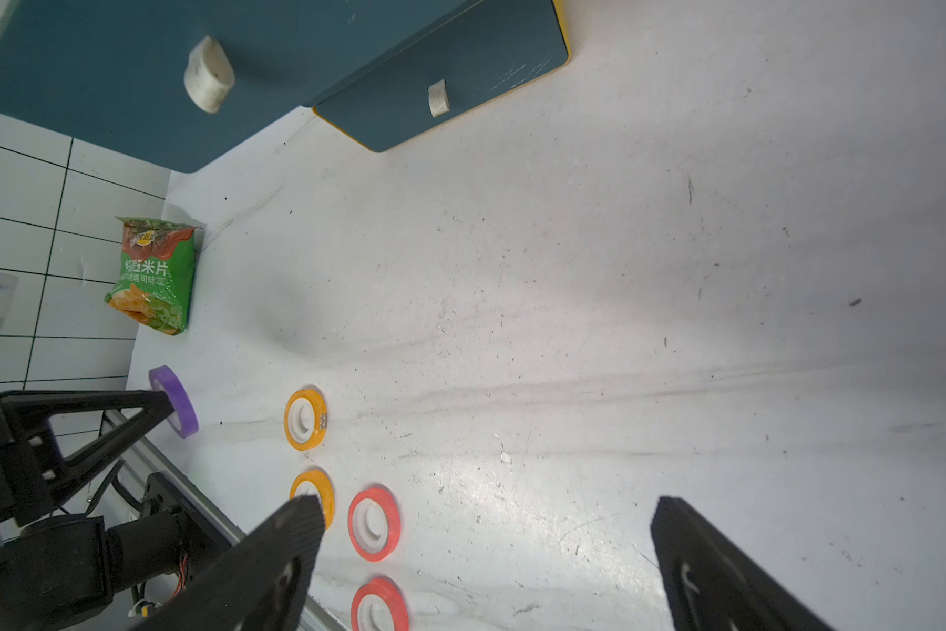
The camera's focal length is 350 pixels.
Tell me which is closer to the gripper: the purple roll seen at column 183, row 421 or the orange-yellow tape roll seen at column 302, row 443. Return JSON. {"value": "purple roll"}
Need the left-right offset of the red tape roll seen at column 376, row 494 wrt the fingertips. Answer in centimetres. Return JSON. Use signs: + is left. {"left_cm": 9.8}
How far should I advance the hand so its fingertips are level with the red tape roll seen at column 376, row 494 (centimetres)? Return JSON. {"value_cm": 14.3}
